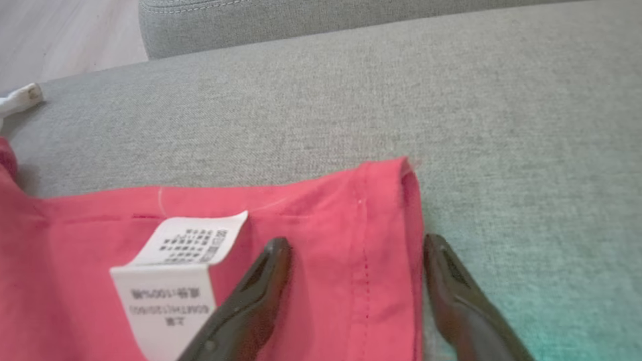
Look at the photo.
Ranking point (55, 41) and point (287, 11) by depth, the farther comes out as point (55, 41).
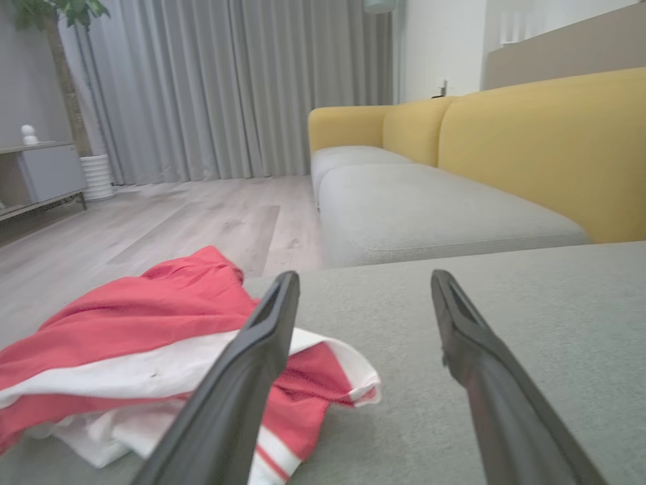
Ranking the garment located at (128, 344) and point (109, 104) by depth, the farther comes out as point (109, 104).
